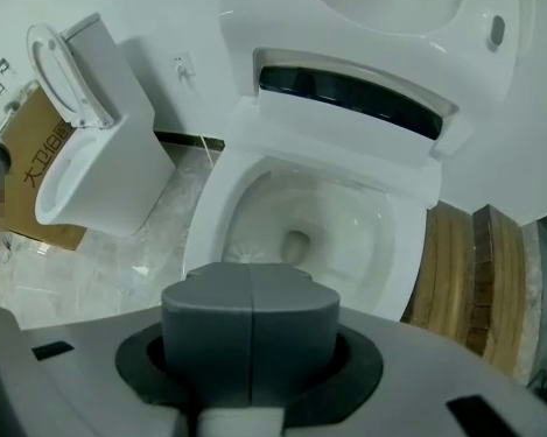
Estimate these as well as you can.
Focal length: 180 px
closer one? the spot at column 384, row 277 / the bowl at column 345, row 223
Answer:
the spot at column 384, row 277
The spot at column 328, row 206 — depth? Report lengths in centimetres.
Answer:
42.1 cm
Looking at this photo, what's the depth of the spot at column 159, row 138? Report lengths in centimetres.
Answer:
83.3 cm
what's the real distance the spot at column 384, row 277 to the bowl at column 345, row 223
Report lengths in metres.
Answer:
0.168 m
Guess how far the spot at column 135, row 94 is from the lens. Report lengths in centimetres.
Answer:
41.6 cm
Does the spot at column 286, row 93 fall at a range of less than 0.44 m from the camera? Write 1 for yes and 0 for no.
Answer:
1
